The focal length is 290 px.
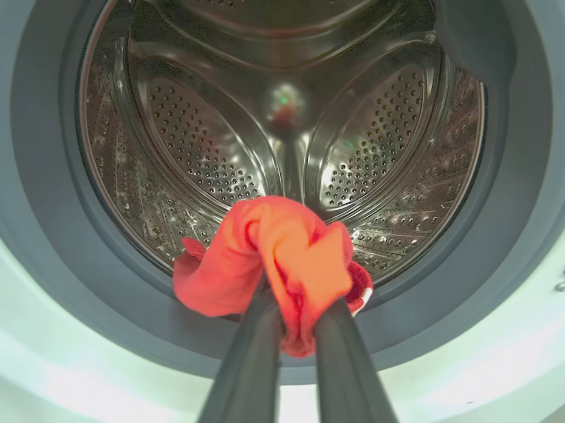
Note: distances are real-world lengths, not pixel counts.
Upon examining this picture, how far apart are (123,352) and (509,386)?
0.32m

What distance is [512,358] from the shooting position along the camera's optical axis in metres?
0.21

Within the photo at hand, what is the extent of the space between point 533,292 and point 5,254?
0.35 metres

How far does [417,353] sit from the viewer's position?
222 mm

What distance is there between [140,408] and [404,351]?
10.12 inches

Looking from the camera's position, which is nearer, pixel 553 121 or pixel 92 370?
pixel 553 121

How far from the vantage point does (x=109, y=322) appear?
0.22 metres

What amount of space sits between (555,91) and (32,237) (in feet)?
1.03

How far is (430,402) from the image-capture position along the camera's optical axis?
245mm

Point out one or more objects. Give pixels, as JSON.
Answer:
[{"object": "perforated steel drum", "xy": [202, 145]}]

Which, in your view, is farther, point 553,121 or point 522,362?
point 522,362

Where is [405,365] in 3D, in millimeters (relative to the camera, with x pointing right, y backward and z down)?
(103, -226, 129)

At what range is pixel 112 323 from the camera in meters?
0.22

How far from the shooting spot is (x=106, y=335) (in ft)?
0.74

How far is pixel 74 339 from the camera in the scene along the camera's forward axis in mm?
227

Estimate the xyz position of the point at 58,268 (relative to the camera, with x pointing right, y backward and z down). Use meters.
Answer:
(-0.154, -0.199, 0.040)

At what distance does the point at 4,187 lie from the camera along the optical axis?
16.6cm
